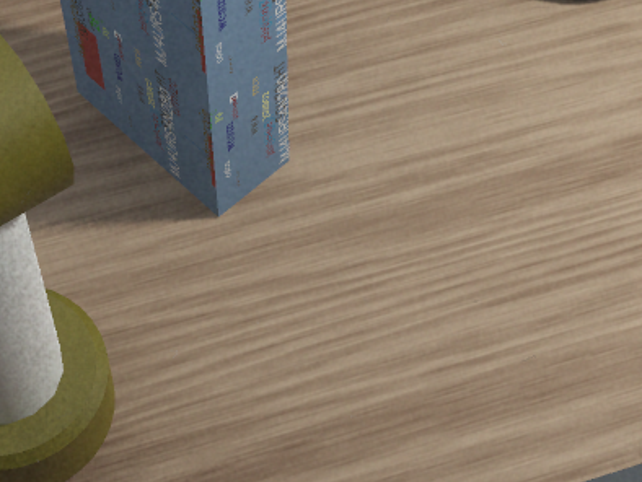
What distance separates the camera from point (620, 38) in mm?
806

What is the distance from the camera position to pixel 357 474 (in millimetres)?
693

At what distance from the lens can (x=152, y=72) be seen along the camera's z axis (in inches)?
27.81

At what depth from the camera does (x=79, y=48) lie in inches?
29.56

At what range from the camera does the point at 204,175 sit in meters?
0.735

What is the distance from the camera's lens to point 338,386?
713 mm

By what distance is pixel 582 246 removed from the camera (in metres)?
0.748

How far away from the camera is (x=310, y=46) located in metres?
0.802
